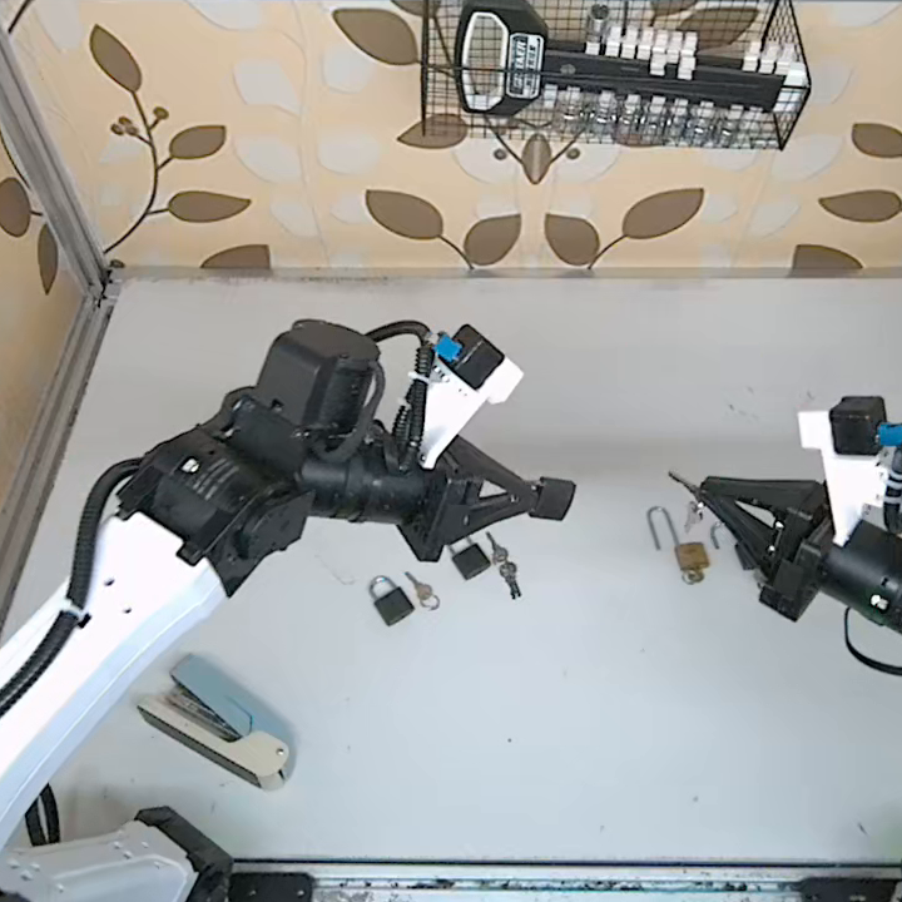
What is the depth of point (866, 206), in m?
1.19
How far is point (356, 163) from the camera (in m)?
1.14
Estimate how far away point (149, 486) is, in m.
0.50
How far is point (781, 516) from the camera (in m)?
0.62
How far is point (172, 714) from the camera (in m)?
0.84
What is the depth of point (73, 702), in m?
0.43
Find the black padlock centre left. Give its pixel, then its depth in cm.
(393, 604), 93.5 cm
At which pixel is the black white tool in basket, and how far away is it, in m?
(502, 55), 0.858 m
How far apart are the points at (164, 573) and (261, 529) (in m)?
0.06
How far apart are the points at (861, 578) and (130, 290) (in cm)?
99.8
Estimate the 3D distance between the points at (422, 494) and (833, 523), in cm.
26.4
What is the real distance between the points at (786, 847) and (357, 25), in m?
0.90
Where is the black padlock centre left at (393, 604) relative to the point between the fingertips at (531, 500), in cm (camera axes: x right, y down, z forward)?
-12.4, 14.3, 26.4
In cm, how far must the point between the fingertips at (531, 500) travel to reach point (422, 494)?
10.4
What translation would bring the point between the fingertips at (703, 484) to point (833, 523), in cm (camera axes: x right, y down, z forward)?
6.3, 1.4, -8.3
